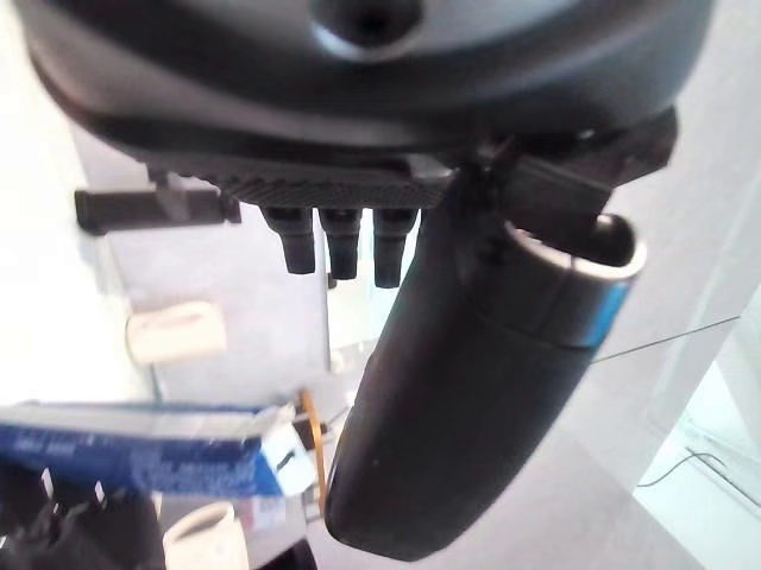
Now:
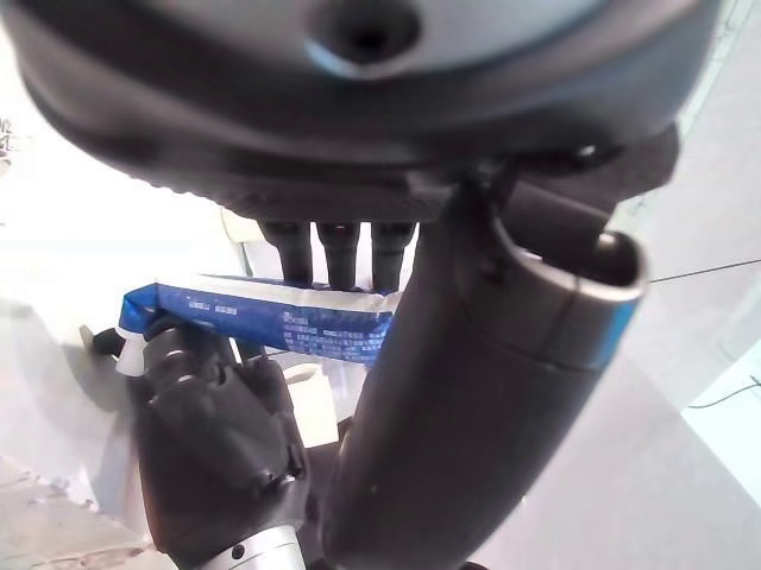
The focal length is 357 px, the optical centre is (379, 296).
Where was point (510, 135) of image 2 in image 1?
on the gripper
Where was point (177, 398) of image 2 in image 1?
on the gripper
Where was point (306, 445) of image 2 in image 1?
out of view
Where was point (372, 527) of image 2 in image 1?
on the gripper
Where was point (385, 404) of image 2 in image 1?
on the gripper
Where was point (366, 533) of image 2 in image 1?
on the gripper
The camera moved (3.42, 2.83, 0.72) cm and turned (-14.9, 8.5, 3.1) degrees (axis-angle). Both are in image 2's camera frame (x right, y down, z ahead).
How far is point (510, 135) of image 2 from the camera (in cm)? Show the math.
In image 1: it moves with the camera, so can't triangulate
Depth by eye ≈ 5.0 cm
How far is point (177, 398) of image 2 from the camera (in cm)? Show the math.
In image 1: it moves with the camera, so can't triangulate
Depth by eye ≈ 5.9 cm
